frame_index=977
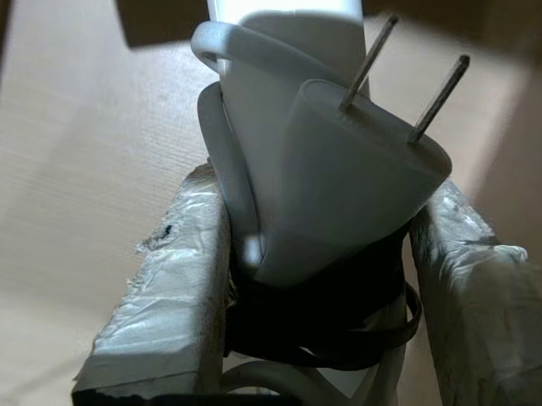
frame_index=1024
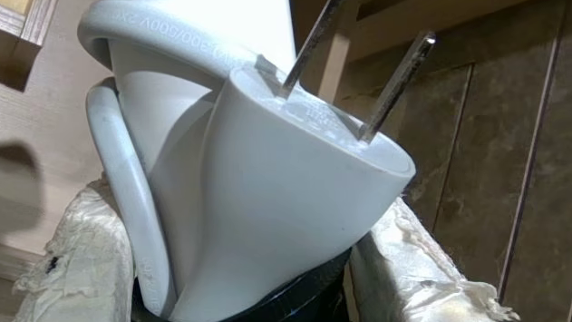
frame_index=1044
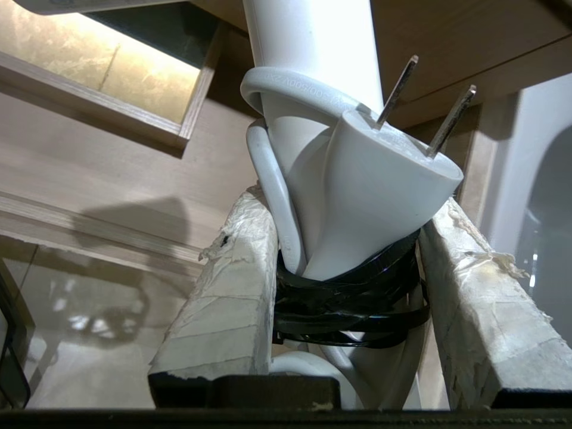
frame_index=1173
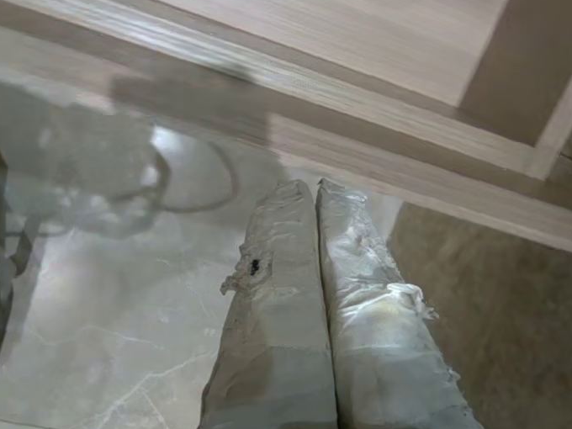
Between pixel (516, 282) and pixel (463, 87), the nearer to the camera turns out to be pixel (463, 87).
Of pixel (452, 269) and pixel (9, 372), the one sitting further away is pixel (9, 372).
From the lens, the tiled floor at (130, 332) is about 0.82 metres away.
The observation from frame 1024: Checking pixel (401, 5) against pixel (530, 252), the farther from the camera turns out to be pixel (401, 5).
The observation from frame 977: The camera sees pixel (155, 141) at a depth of 0.22 metres.
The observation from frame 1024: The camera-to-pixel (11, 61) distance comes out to 0.51 metres.
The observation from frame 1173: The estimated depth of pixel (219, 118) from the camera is 0.25 metres.
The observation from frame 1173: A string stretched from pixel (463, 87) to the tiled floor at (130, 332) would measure 0.60 metres.
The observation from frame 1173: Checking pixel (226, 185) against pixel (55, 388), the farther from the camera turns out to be pixel (55, 388).
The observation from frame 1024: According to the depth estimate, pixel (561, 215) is 0.47 metres from the camera.
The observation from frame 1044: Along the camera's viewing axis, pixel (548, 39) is 0.41 metres out.
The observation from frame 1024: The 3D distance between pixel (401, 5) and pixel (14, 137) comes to 0.40 metres.
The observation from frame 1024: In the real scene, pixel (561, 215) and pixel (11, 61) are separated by 0.47 metres, point to point.
